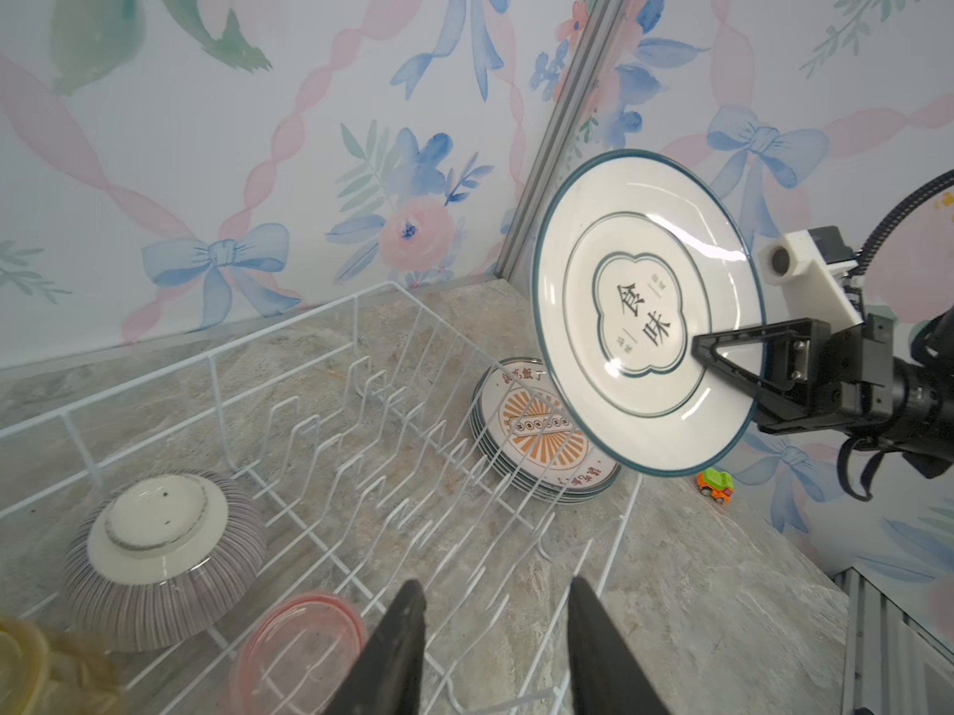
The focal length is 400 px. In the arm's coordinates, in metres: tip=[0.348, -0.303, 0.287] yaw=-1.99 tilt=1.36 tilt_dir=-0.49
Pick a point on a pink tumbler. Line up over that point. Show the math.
Pink tumbler: pixel (296, 652)
Going straight down, the gripper lands: below the image
Error right in the image ≈ -0.049 m
Error up in the image ≈ 0.033 m
Image right, in the arm's axes = (cos(yaw), sin(yaw)) = (cos(-1.99), sin(-1.99)) = (-0.407, -0.913)
Image up, in the arm's axes = (-sin(yaw), cos(yaw)) = (0.913, -0.407)
Move = error right · image right + error up · image up = -0.049 · (-0.407, -0.913) + 0.033 · (0.913, -0.407) = (0.050, 0.031) m
Goal = tip + move = (0.348, -0.303) + (0.050, 0.031) = (0.398, -0.272) m
Distance to move = √(0.050² + 0.031²) = 0.059 m
Already lined up (within 0.02 m)? 0.059 ≥ 0.02, so no
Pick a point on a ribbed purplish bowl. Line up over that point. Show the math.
Ribbed purplish bowl: pixel (162, 559)
Going straight down, the gripper lands: below the image
Error right in the image ≈ -0.139 m
Error up in the image ≈ 0.079 m
Image right, in the arm's axes = (cos(yaw), sin(yaw)) = (cos(-1.99), sin(-1.99)) = (-0.407, -0.913)
Image up, in the arm's axes = (-sin(yaw), cos(yaw)) = (0.913, -0.407)
Move = error right · image right + error up · image up = -0.139 · (-0.407, -0.913) + 0.079 · (0.913, -0.407) = (0.129, 0.095) m
Goal = tip + move = (0.348, -0.303) + (0.129, 0.095) = (0.477, -0.208) m
Distance to move = √(0.129² + 0.095²) = 0.160 m
Already lined up (within 0.02 m)? 0.160 ≥ 0.02, so no
